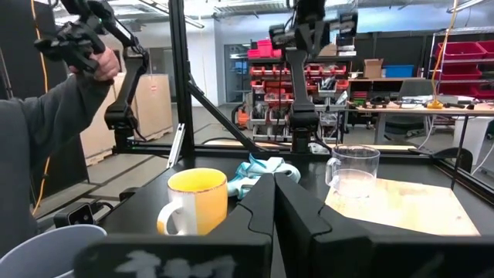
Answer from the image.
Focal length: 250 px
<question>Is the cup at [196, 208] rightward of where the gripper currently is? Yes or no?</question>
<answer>no</answer>
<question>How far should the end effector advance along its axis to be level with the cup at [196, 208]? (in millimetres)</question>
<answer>183</answer>
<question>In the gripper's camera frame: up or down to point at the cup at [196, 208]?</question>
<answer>down</answer>
